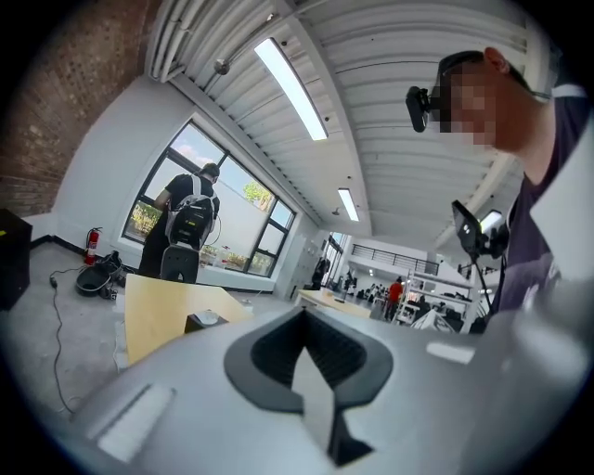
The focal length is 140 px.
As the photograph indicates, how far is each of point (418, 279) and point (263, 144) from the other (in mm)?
4535

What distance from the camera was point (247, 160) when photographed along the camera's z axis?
8.030ft

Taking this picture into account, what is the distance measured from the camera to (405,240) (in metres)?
3.512

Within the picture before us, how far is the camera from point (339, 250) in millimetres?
4994

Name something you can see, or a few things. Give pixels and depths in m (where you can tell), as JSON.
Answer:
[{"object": "table", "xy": [157, 312]}, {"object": "box", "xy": [204, 319], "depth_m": 0.374}]

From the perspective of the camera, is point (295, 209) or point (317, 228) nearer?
point (295, 209)

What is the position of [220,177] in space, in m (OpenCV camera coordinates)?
(-1.521, -1.176, 2.394)

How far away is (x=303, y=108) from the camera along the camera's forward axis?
1.113 metres

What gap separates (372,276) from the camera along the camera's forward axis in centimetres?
495.0

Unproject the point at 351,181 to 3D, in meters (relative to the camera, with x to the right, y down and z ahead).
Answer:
(0.988, -1.075, 2.457)

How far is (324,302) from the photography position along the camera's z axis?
1.708 m

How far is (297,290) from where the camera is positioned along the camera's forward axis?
13.191ft

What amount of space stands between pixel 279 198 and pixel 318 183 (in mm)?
1233

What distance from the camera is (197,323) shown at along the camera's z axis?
0.345 m

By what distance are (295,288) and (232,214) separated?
2.596 meters

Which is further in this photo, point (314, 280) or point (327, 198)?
point (314, 280)

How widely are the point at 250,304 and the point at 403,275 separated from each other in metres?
5.076

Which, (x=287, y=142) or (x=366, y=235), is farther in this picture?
(x=366, y=235)
